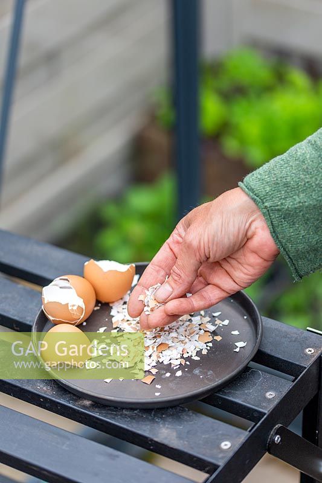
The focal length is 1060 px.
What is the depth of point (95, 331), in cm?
92.9
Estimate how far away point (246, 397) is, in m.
0.865
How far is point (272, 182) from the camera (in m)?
0.884
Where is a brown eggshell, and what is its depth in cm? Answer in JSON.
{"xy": [63, 309], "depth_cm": 90.6}
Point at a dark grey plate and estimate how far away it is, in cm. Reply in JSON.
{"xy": [191, 374], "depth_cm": 87.5}
